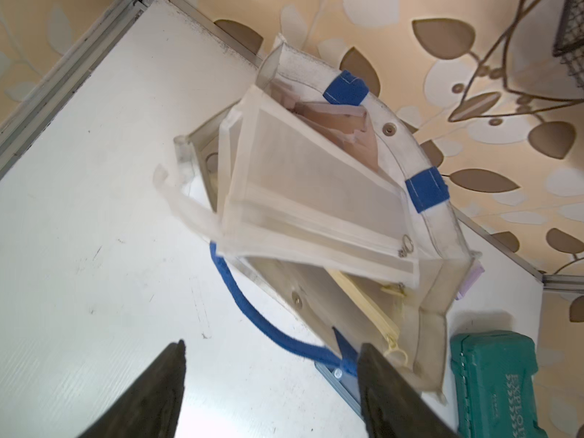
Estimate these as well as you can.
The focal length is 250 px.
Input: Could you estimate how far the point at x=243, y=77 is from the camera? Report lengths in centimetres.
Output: 45.8 centimetres
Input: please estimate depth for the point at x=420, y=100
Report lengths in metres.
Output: 0.449 metres
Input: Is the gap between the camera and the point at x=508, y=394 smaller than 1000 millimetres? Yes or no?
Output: yes
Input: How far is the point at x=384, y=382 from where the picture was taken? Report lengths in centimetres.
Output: 7.6 centimetres
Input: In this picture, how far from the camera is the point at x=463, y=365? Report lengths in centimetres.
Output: 52.2 centimetres
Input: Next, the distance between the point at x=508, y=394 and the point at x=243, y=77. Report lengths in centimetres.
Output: 77.7 centimetres
